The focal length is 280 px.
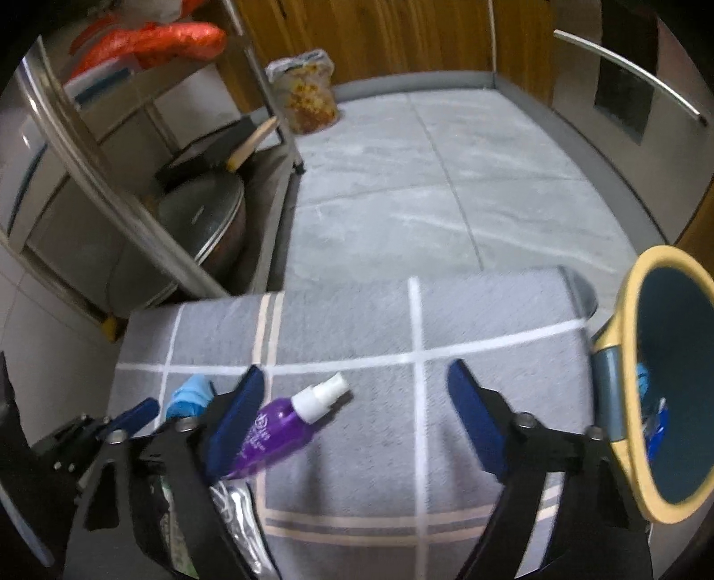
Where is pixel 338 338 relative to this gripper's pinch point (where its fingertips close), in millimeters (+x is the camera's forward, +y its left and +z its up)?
(81, 17, 3)

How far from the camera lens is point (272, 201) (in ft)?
1.732

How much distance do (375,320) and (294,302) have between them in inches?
2.92

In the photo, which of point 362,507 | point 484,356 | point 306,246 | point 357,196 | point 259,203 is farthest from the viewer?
point 357,196

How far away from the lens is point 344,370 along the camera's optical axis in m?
0.197

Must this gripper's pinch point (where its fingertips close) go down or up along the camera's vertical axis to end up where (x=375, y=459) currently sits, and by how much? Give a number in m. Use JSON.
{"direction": "down", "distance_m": 0.073}

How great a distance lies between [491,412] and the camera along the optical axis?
7.1 centimetres

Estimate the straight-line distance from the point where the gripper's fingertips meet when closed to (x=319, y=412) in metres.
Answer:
0.060

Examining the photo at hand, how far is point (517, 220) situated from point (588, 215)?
0.221 metres

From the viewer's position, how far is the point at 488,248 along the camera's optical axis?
49.4cm

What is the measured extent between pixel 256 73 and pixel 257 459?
0.749 m

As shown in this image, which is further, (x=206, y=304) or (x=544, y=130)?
(x=544, y=130)

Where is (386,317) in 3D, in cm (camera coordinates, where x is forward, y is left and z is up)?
(21.0, -2.2, -1.8)

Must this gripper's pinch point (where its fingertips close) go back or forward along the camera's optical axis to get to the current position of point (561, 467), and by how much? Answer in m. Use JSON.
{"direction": "back", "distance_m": 0.081}

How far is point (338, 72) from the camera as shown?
2.976ft

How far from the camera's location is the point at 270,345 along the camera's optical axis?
0.721ft

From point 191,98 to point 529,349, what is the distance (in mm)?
1178

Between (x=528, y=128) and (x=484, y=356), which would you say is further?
(x=528, y=128)

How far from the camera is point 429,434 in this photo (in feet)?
0.523

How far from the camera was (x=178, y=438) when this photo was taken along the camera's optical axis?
0.063m

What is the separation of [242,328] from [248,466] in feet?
0.403

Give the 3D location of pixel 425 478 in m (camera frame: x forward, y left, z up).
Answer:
(0.145, -0.044, -0.118)

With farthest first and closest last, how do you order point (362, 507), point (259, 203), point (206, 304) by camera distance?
point (259, 203), point (206, 304), point (362, 507)

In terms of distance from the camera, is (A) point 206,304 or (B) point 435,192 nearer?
(A) point 206,304

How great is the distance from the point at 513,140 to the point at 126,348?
106.0 centimetres

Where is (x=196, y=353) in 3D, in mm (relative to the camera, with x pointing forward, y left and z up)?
(231, 158, -57)

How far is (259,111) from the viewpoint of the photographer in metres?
1.045
